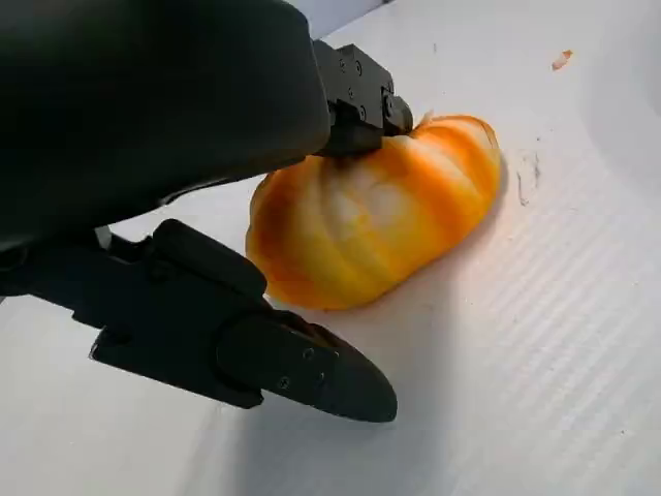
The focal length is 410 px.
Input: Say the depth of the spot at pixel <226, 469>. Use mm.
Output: ~163 millimeters.
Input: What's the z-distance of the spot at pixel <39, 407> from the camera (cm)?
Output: ~27.4 centimeters.
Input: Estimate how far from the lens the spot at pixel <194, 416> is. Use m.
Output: ~0.192 meters.
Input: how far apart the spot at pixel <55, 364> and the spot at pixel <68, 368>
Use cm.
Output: ~2.6 centimeters.
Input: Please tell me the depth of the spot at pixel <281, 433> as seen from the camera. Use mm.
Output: ~160 millimeters.
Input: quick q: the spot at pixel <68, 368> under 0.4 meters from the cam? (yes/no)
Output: Yes.
